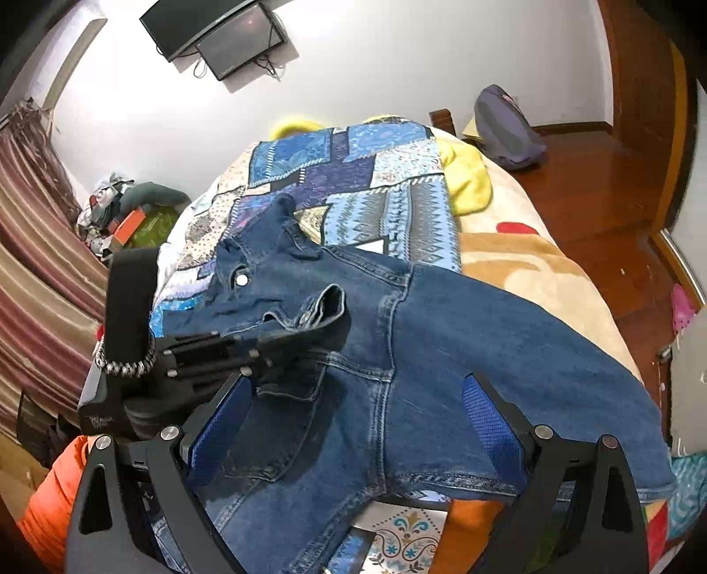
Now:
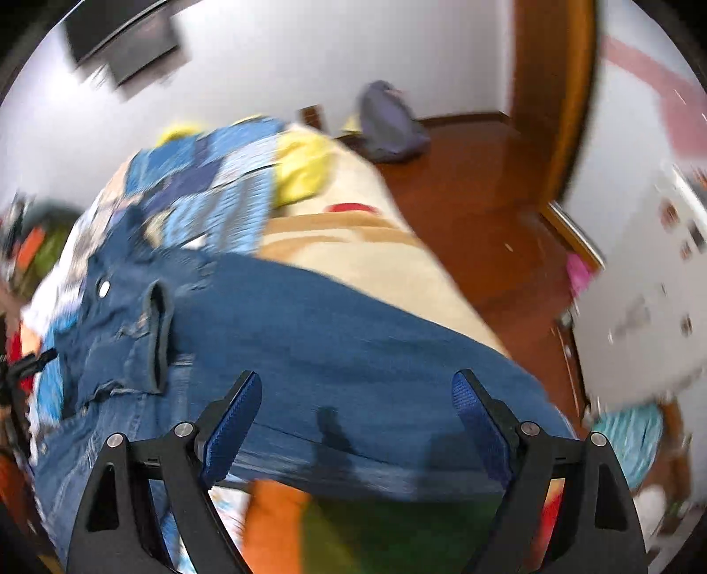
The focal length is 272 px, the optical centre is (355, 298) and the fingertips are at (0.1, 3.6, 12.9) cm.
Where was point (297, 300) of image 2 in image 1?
[519, 329]
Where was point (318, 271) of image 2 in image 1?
[535, 302]
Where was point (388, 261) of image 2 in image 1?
[569, 291]
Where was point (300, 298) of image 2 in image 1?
[522, 328]
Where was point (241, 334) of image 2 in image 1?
[450, 355]
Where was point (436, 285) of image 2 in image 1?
[602, 318]
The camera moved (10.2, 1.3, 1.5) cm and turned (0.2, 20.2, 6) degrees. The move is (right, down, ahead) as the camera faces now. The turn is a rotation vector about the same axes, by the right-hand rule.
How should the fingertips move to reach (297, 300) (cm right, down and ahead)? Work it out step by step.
Match in image 1: (519, 329)
Lens distortion: too large to triangulate
Depth ~ 20.6 cm
Right of the camera = (x - centre x) * depth / focal length = (297 - 355) * 20.6 / 272 = -4.4 cm
Down from the camera = (y - centre y) * depth / focal length = (300 - 298) * 20.6 / 272 = 0.2 cm
Offset = (right, down, depth) - fingertips = (-4.4, 0.2, 20.6) - (0.1, 3.6, 12.9) = (-4.5, -3.4, 7.7) cm
Between the fingers? no
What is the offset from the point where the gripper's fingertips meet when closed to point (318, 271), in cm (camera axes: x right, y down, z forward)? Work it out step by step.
Match in image 1: (535, 302)
Lens distortion: too large to triangulate
Depth ~ 23.2 cm
Right of the camera = (x - centre x) * depth / focal length = (318 - 355) * 23.2 / 272 = -3.2 cm
Down from the camera = (y - centre y) * depth / focal length = (271 - 298) * 23.2 / 272 = -2.3 cm
Offset = (right, down, depth) - fingertips = (-3.2, -2.3, 23.2) - (0.1, 3.6, 12.9) = (-3.3, -5.9, 10.3) cm
Between the fingers? no
